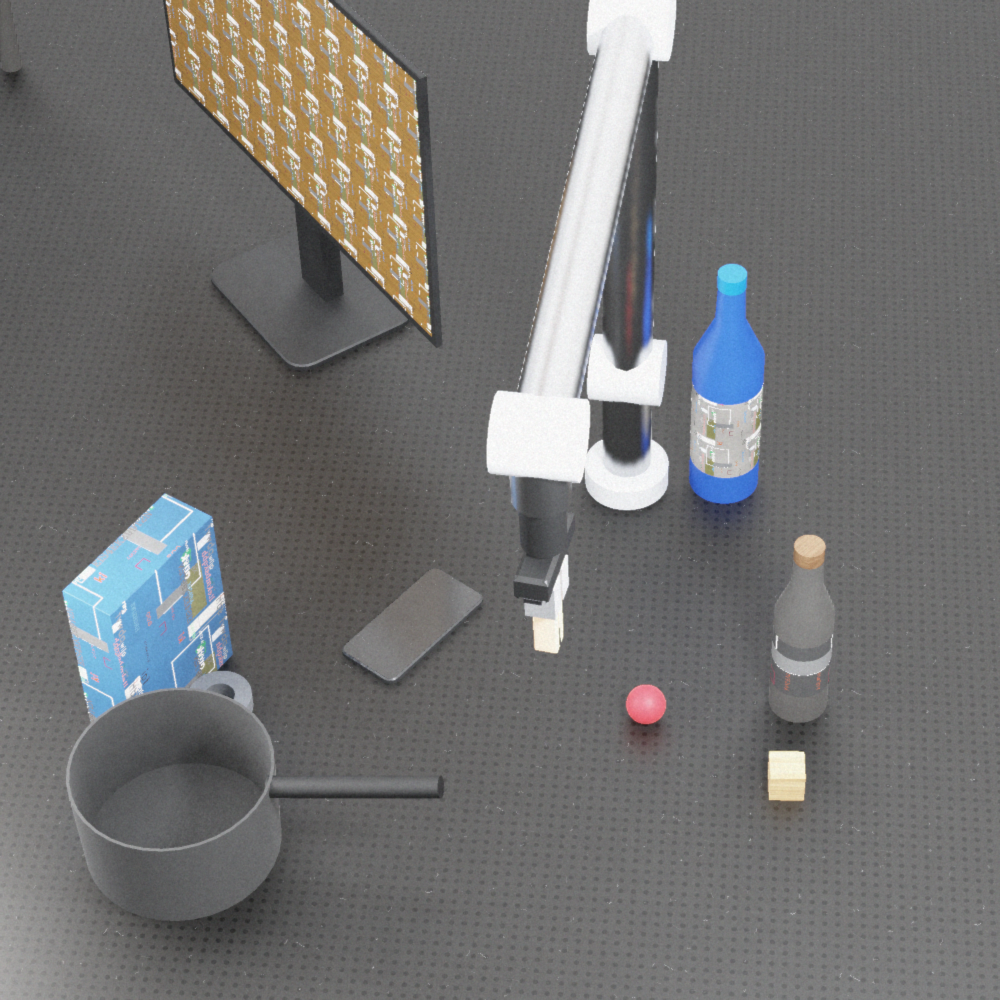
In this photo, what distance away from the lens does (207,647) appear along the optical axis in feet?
9.194

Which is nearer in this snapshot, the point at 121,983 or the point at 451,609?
the point at 121,983

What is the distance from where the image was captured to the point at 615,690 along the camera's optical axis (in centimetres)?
280.6

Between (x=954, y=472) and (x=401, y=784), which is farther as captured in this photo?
(x=954, y=472)

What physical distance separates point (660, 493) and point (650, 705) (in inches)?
12.76

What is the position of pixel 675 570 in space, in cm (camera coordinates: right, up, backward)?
(18.9, -7.6, -292.1)

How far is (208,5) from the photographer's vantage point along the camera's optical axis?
10.206ft

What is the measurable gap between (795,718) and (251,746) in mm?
552

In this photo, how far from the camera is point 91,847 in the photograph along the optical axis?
2.588m

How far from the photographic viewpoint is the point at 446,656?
2845 millimetres

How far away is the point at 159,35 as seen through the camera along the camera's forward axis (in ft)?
11.887

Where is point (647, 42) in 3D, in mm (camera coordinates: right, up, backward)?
(138, 428, -2544)

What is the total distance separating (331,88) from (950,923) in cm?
108.9

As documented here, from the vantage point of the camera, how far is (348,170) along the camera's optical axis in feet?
9.726

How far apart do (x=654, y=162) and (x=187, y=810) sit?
794 mm

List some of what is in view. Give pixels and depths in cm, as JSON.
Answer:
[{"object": "box", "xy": [150, 608], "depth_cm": 267.4}, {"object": "pot", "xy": [190, 795], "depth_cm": 272.1}]

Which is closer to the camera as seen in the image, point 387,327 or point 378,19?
point 387,327

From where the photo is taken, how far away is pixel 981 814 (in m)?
2.681
